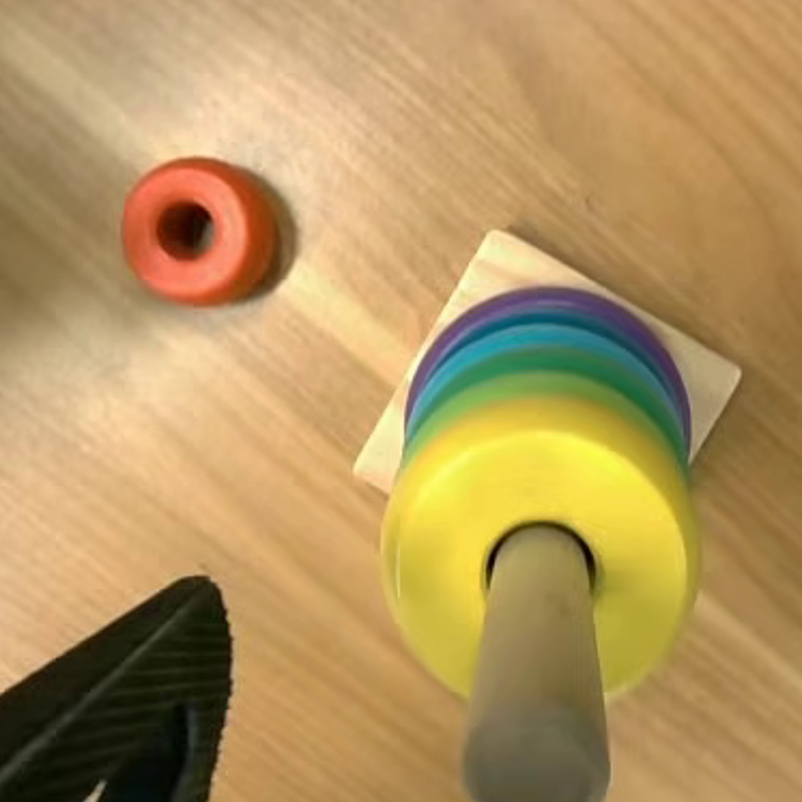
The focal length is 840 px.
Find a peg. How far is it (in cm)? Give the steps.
Location: (542, 680)
Endpoints: (476, 677), (598, 677)
Span in the image = 598 - 476 = 122 px
Physical span ≈ 1.5 cm
Depth = focal length · physical span / span in the image = 840 · 1.5 / 122 = 10.3 cm
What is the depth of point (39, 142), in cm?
25.7
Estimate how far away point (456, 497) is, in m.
0.14
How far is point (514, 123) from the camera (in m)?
0.25
